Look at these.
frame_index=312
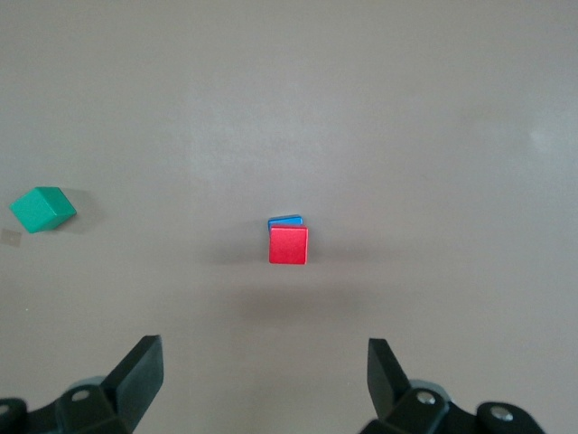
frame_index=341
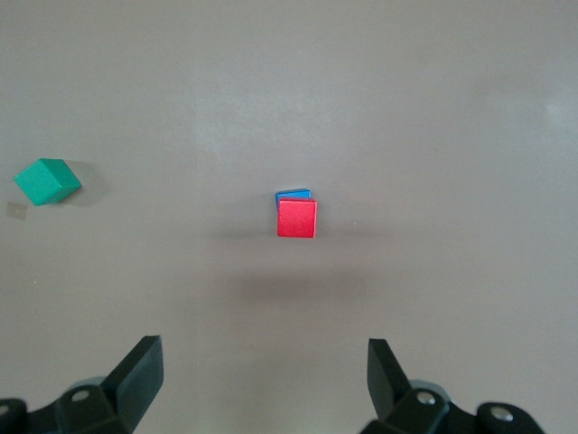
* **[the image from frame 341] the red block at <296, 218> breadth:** 0.05 meters
